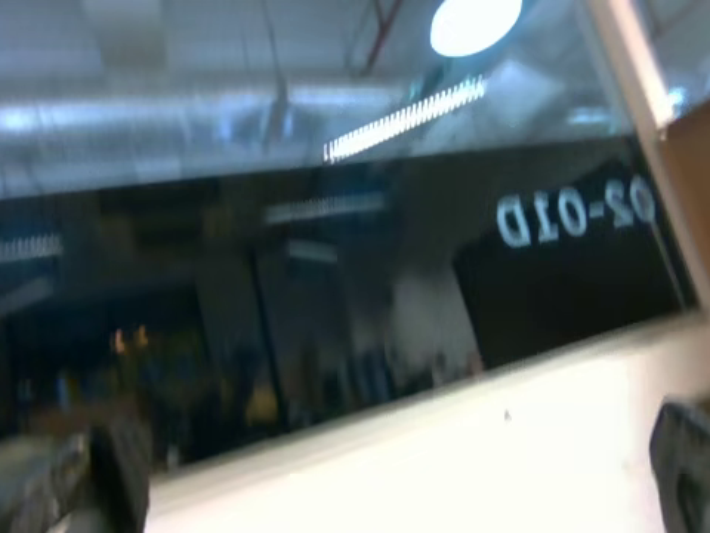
How far is it from pixel (567, 437) over to pixel (243, 458)? Give it in centimetres. No need to be exact.
Answer:
Roughly 49 cm
I need to know which of pixel (243, 458) and pixel (110, 111) is farther from the camera.
Answer:
Pixel (110, 111)
Report the depth value at pixel (552, 105). Give it in centimetres. No need to be exact.
Answer:
Roughly 93 cm
quick check: pixel (567, 437) or pixel (651, 208) closer to cam?
Answer:
Pixel (567, 437)
At what distance from the camera does pixel (403, 504) appear? Give it in centimetres. No need to be exact.
Answer:
Roughly 65 cm
From where this photo was taken, how far away is pixel (327, 277)? Give it in centimetres. No need to be exact.
Answer:
Roughly 72 cm
Could you work out the distance between pixel (327, 277) and pixel (110, 111)? Give it in centimetres. No need to be exact.
Answer:
Roughly 39 cm
